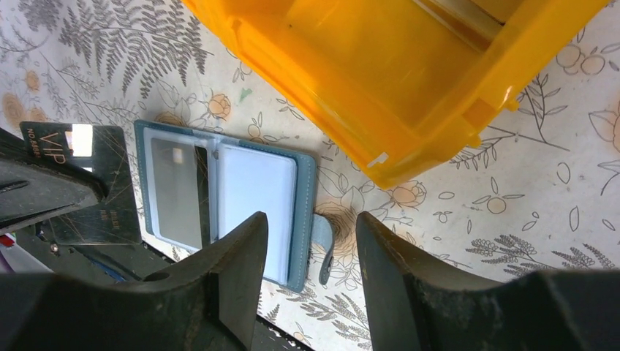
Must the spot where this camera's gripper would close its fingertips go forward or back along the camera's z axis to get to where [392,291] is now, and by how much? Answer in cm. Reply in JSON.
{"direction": "back", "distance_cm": 7.2}

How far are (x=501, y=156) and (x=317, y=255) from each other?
5.13 inches

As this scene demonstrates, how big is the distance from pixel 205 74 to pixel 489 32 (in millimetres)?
173

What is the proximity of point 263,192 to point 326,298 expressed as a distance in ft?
0.302

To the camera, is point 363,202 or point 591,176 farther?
point 363,202

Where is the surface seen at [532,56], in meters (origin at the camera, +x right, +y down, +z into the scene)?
(0.061, -0.034, 0.087)

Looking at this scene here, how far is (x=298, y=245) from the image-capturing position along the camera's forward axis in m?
0.216

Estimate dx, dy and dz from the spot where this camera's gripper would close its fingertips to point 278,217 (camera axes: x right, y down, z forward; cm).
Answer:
(-2.3, 0.8, 6.5)

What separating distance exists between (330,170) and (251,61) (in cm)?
8.0

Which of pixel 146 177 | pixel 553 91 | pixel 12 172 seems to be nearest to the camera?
pixel 553 91

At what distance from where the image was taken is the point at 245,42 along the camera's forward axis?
6.08 inches

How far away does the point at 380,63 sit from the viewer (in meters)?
0.170

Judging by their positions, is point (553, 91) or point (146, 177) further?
point (146, 177)

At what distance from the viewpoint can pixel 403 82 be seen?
168mm

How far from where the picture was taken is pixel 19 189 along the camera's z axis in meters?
0.181

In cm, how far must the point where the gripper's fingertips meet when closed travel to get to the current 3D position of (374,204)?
6.2

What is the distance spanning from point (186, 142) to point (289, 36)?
11.2 centimetres

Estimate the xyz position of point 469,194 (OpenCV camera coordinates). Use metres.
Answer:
(0.086, 0.009, 0.174)

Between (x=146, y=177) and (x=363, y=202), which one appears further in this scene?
(x=146, y=177)

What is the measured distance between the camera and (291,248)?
21.9cm

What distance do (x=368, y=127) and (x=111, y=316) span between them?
123 mm

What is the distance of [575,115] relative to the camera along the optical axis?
0.479 feet

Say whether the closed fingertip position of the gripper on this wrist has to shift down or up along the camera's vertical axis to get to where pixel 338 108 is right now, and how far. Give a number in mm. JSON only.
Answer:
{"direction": "up", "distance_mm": 50}

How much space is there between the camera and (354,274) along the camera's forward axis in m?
0.217

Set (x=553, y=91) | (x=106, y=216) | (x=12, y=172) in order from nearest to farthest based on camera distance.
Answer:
(x=553, y=91) → (x=12, y=172) → (x=106, y=216)

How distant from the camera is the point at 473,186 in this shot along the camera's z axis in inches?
6.76

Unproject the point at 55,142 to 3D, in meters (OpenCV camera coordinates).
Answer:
(-0.149, -0.021, 0.180)
